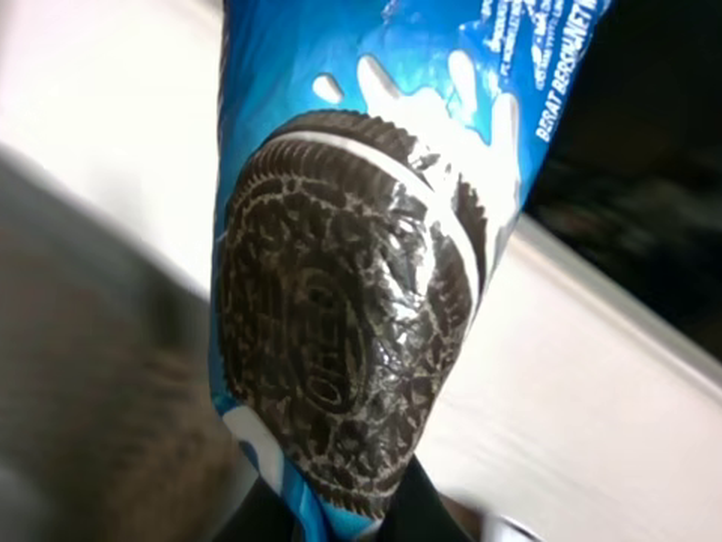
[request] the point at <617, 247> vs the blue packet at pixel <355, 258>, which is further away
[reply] The point at <617, 247>.
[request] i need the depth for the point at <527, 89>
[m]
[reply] Approx. 0.070 meters.
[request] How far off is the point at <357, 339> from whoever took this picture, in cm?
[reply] Approx. 6.4 centimeters.
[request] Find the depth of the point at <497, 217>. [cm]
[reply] Approx. 6.9 centimeters.
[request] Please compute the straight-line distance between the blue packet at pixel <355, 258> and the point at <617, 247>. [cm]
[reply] Approx. 53.9 centimeters.
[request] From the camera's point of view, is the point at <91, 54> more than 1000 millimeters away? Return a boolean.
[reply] False
